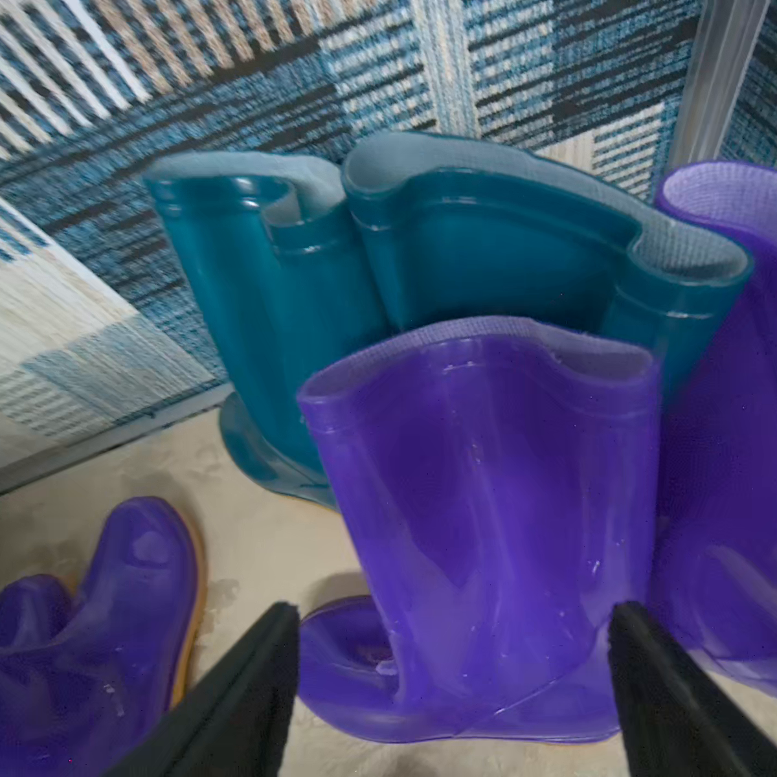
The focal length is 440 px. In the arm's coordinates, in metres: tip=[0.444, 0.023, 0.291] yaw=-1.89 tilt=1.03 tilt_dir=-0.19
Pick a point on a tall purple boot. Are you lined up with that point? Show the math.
Tall purple boot: at (485, 425)
Spot straight below the gripper: (519, 658)
Gap right in the picture: about -0.001 m
Gap up in the picture: about 0.079 m
Picture right, in the arm's axes = (cos(yaw), sin(yaw)) = (cos(-1.89), sin(-1.89)) = (-0.314, -0.949)
Picture up, in the arm's axes = (-sin(yaw), cos(yaw)) = (0.949, -0.314)
Move = gap right * picture right + gap up * picture up = -0.001 * (-0.314, -0.949) + 0.079 * (0.949, -0.314) = (0.075, -0.024) m
New position = tip + move = (0.444, 0.023) + (0.075, -0.024) = (0.519, -0.001) m
Length of the move = sqrt(0.075^2 + (-0.024)^2) = 0.079 m
Lined up (within 0.02 m)? 0.079 >= 0.02, so no
